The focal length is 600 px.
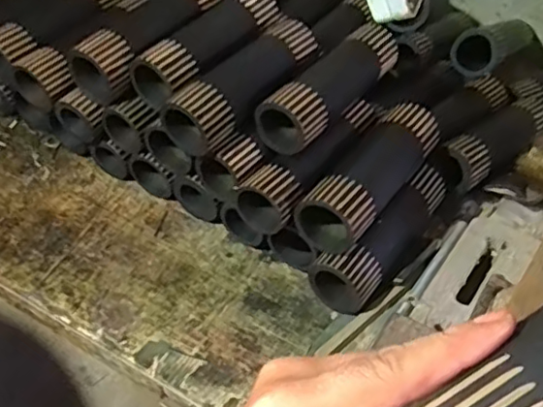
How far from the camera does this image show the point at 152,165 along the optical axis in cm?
61.3

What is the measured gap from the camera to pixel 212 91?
53.6cm

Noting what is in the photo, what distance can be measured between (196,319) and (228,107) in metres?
0.190

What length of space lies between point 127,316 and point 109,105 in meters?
0.204

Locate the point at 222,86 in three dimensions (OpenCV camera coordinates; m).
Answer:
(-0.042, -0.101, 0.542)

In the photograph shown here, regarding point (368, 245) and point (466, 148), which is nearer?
point (368, 245)

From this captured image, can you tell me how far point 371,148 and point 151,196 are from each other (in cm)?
23.4

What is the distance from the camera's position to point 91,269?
572 millimetres

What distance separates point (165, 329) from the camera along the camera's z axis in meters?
0.528

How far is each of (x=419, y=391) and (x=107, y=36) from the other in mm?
476

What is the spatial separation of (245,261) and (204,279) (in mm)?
46

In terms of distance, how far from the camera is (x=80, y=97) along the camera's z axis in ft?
1.965

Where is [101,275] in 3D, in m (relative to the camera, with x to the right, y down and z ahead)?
(-0.159, 0.069, 0.568)

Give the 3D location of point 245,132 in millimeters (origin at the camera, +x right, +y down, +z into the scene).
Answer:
(-23, -63, 558)

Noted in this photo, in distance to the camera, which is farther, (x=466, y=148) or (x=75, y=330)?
(x=466, y=148)

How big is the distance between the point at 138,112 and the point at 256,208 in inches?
6.03

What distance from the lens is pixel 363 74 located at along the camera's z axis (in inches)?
23.50

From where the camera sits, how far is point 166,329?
528 millimetres

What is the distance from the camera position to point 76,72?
0.585 meters
